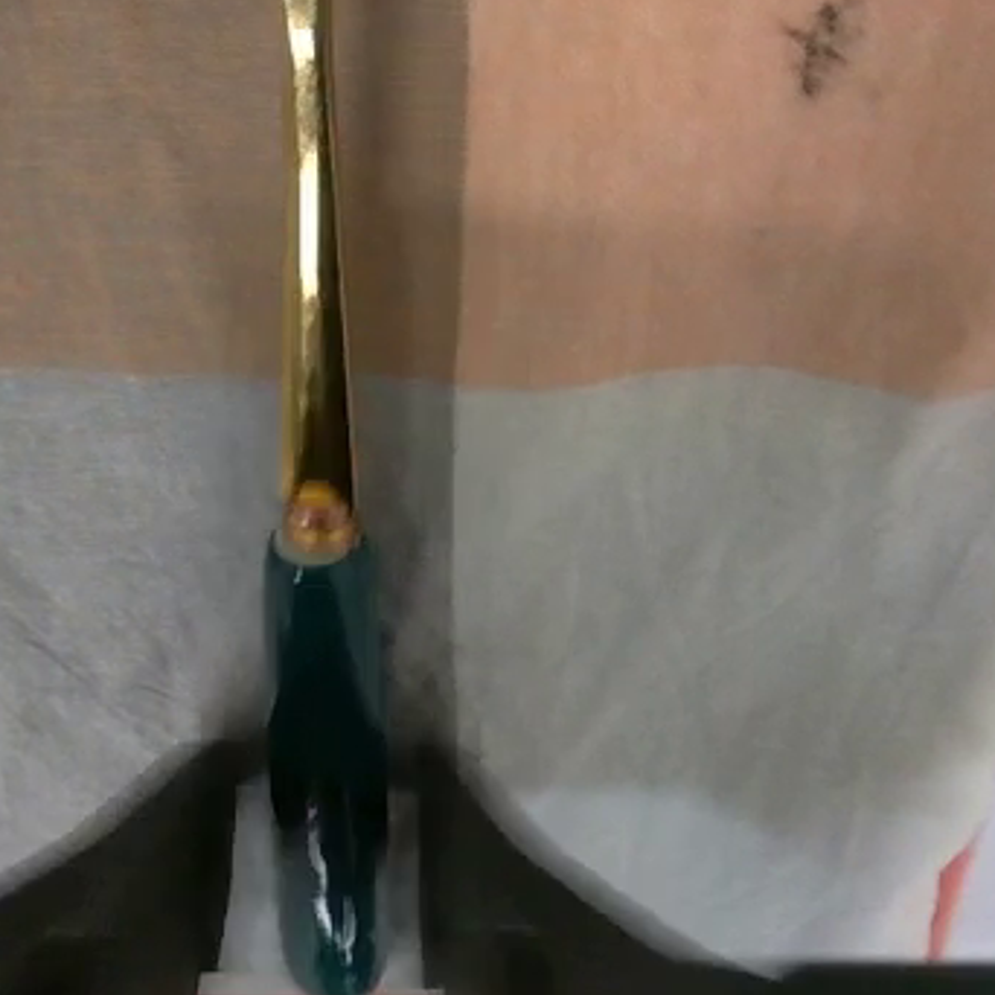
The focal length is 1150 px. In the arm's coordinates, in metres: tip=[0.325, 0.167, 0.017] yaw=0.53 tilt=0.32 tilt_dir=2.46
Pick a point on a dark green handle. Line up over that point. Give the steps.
Dark green handle: pixel (336, 781)
Going straight down, the gripper lands at: (321, 772)
Gap right in the picture ≈ 0.004 m
Gap up in the picture ≈ 0.011 m
Picture right, in the arm's axes = (cos(yaw), sin(yaw)) = (cos(0.53), sin(0.53)) = (0.863, 0.506)
Picture up, in the arm's axes = (-sin(yaw), cos(yaw)) = (-0.506, 0.863)
Move = gap right * picture right + gap up * picture up = 0.004 * (0.863, 0.506) + 0.011 * (-0.506, 0.863) = (-0.002, 0.012) m
Target = tip + move = (0.325, 0.167) + (-0.002, 0.012) = (0.323, 0.179) m
Length of the move = sqrt((-0.002)^2 + 0.012^2) = 0.012 m
Lined up already (within 0.02 m)? 0.012 < 0.02, so yes
